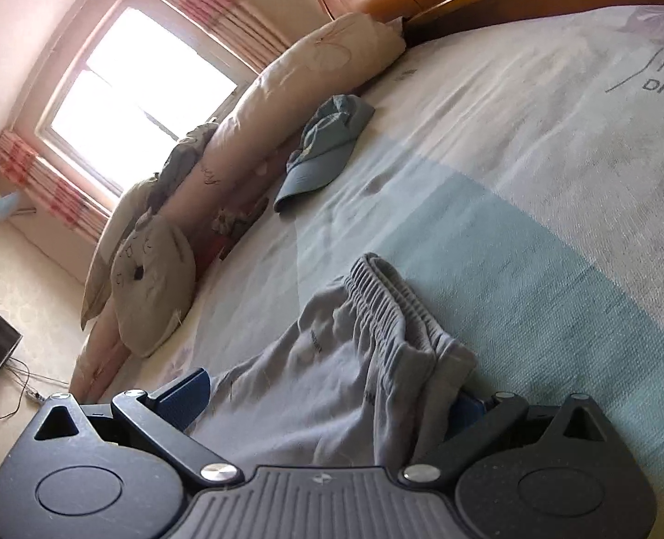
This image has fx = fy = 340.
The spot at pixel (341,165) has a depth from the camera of 19.4 in.
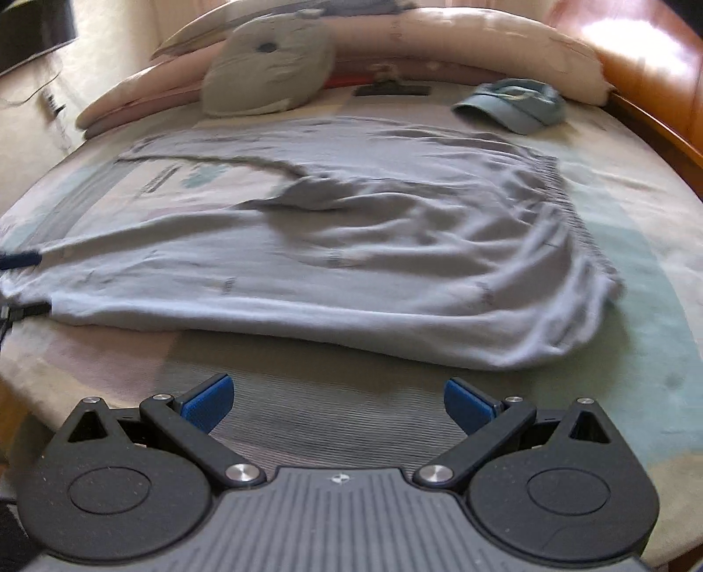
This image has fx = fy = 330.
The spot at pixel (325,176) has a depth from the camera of 12.4 in.
